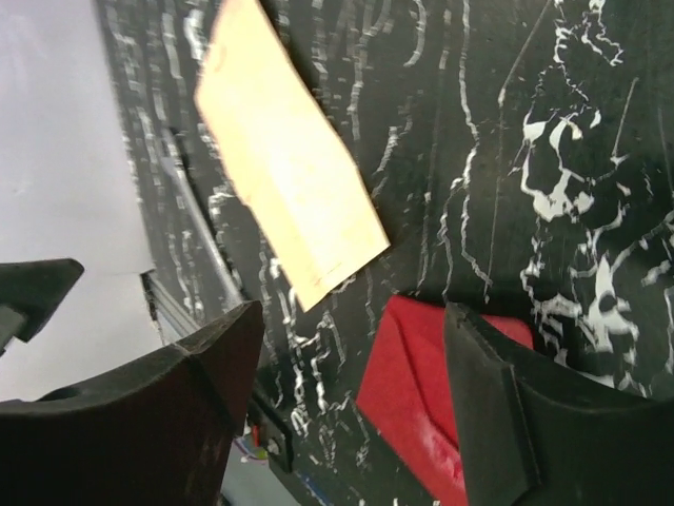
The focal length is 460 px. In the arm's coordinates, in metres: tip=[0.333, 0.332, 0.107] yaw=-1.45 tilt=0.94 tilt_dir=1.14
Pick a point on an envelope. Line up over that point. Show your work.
Envelope: pixel (404, 405)
Where the gripper would land: (508, 240)
Gap right in the picture ≈ -0.059 m
Gap up in the picture ≈ -0.137 m
Picture right, in the arm's axes = (cos(yaw), sin(yaw)) = (cos(-1.45), sin(-1.45)) = (0.121, -0.993)
Picture up, in the arm's axes = (-sin(yaw), cos(yaw)) = (0.993, 0.121)
Move = gap right · picture right + gap up · picture up = -0.059 · (0.121, -0.993) + (-0.137) · (0.993, 0.121) = (-0.143, 0.042) m
Target = tip + move = (0.333, 0.332) + (-0.143, 0.042) = (0.190, 0.374) m
Distance to move = √((-0.143)² + 0.042²) = 0.149 m
Lined up to begin with (within 0.02 m)? 0.149 ≥ 0.02, so no
